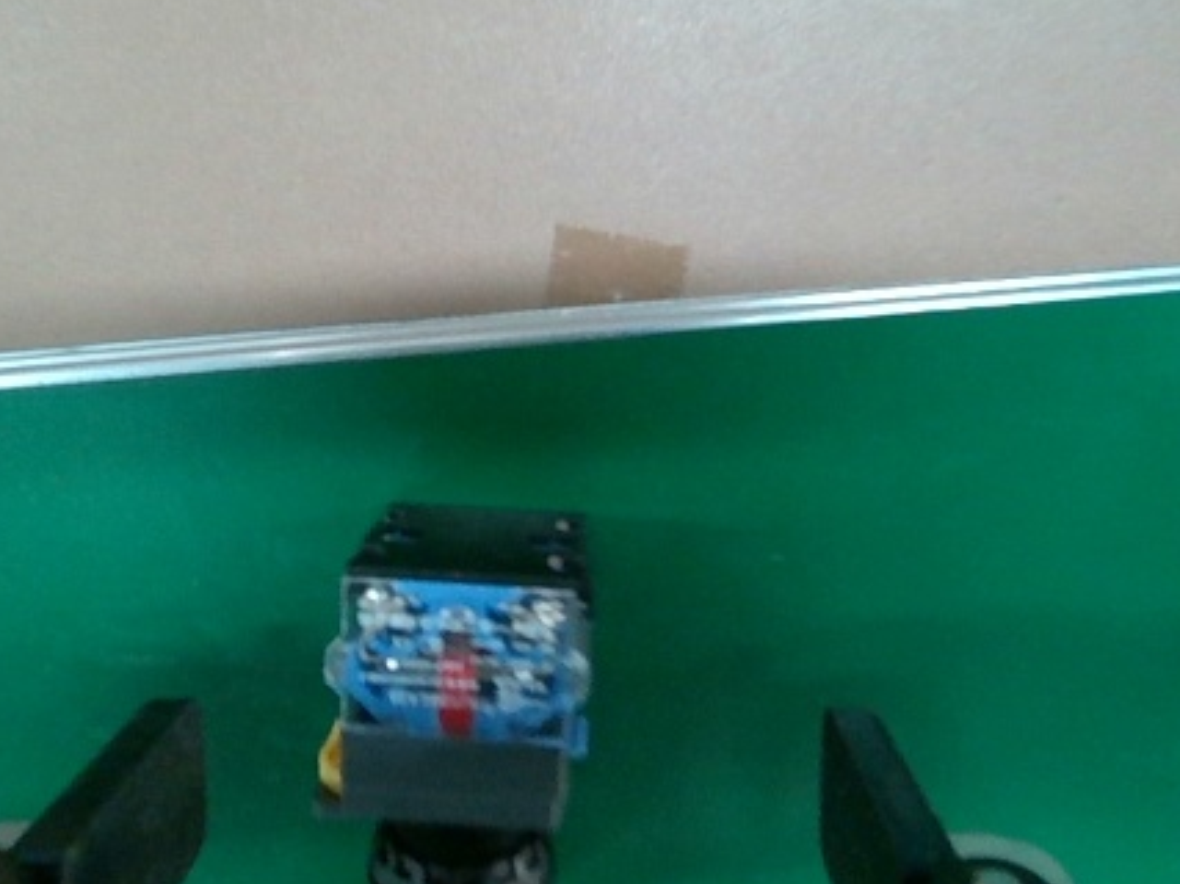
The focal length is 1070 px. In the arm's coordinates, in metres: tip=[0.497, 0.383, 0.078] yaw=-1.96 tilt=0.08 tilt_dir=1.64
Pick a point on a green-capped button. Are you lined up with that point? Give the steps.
Green-capped button: at (462, 680)
Where the gripper would land: (522, 736)
Error right in the image ≈ -0.004 m
Error up in the image ≈ 0.019 m
Image right, in the arm's axes = (cos(yaw), sin(yaw)) = (cos(-1.96), sin(-1.96)) = (-0.379, -0.925)
Image up, in the arm's axes = (-sin(yaw), cos(yaw)) = (0.925, -0.379)
Move = error right × image right + error up × image up = -0.004 × (-0.379, -0.925) + 0.019 × (0.925, -0.379) = (0.019, -0.004) m
Target = tip + move = (0.497, 0.383) + (0.019, -0.004) = (0.516, 0.379) m
Distance to move = √(0.019² + (-0.004)²) = 0.019 m
Lined up (within 0.02 m)? 0.019 < 0.02, so yes
